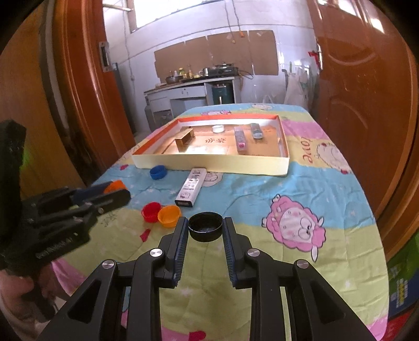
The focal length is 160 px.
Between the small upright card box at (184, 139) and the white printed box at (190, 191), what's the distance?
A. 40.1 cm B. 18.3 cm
B.
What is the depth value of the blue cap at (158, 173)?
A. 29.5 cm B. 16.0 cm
A.
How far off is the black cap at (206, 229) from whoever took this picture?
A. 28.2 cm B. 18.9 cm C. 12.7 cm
C.
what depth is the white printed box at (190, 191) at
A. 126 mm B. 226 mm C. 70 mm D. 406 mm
B.
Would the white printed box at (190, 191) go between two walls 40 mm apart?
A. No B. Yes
B.
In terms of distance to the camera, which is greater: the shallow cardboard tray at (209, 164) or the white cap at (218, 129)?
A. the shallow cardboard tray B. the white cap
B.
